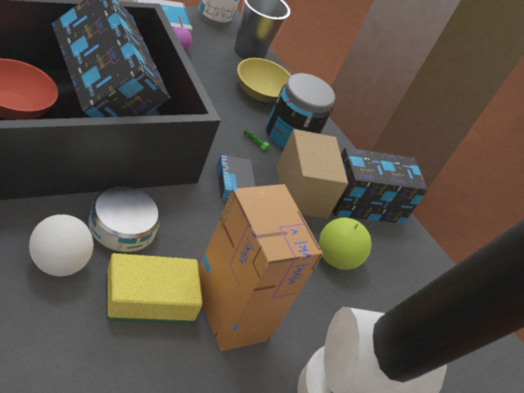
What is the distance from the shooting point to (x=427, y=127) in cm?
219.0

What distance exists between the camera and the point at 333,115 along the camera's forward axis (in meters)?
2.19

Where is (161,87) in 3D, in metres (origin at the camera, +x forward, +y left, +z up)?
(0.858, 0.128, 0.140)

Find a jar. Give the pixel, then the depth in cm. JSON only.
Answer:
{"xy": [300, 108], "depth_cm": 100.8}

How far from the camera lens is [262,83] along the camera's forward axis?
1.16 metres

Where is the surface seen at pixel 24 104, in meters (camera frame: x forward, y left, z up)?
(0.924, 0.328, 0.127)

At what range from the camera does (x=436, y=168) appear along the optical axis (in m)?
2.50

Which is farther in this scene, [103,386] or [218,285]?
[218,285]

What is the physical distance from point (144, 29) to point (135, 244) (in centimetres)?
37.5

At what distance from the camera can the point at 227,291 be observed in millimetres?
747

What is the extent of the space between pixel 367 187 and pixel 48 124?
1.457 feet

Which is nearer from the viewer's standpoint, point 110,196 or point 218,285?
point 218,285

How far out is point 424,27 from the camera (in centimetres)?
183.4

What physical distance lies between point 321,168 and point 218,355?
1.013 ft

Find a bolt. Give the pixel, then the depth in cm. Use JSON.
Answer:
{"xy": [256, 140], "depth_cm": 104.5}

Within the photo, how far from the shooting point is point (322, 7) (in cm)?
340.5

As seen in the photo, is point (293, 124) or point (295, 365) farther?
point (293, 124)

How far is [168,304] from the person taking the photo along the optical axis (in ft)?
2.46

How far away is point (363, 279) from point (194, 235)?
0.24 meters
